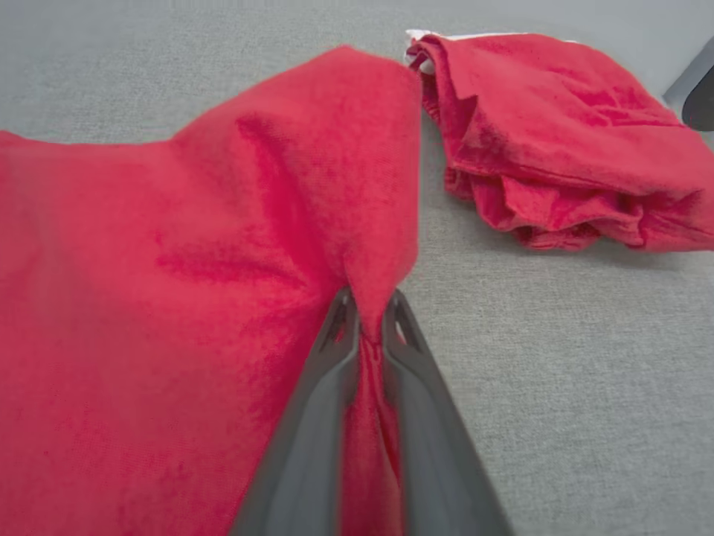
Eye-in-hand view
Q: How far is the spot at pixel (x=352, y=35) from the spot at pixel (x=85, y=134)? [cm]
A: ~19.3 centimetres
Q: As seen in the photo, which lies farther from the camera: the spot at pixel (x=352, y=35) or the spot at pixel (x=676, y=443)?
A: the spot at pixel (x=352, y=35)
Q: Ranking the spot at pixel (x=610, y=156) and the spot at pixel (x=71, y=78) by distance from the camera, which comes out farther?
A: the spot at pixel (x=71, y=78)
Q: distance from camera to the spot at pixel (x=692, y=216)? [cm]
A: ~16.0 centimetres
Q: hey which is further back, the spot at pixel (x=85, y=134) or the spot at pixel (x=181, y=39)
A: the spot at pixel (x=181, y=39)
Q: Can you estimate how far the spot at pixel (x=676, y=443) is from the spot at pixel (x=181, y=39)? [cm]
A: ~36.6 centimetres
